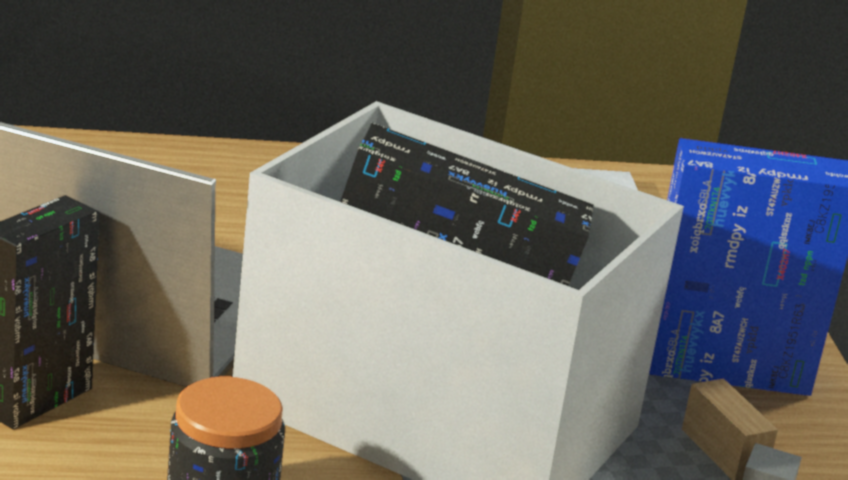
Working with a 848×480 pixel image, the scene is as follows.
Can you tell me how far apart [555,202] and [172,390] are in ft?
1.22

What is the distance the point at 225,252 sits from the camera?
1.78m

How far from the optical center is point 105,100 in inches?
140.01

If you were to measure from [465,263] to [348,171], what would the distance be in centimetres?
25.1

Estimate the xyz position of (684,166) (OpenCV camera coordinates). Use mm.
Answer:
(229, -65, 1594)

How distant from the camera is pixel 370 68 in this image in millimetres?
3865

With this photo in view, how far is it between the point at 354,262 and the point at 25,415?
12.08 inches

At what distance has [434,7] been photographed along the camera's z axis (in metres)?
4.24

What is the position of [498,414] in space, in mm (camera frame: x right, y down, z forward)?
(59, 138, 1430)

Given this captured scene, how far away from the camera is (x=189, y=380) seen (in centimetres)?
157.6

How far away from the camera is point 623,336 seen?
1481 mm

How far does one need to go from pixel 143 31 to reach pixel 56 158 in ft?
8.04

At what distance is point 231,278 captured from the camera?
1738 millimetres

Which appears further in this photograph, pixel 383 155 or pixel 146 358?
pixel 146 358

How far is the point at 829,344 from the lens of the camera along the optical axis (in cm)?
178.9

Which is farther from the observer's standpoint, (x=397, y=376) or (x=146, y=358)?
(x=146, y=358)

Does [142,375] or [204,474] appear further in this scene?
[142,375]

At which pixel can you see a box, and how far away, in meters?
(468, 204), 1.468 meters

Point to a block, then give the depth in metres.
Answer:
(725,425), 1.554 metres
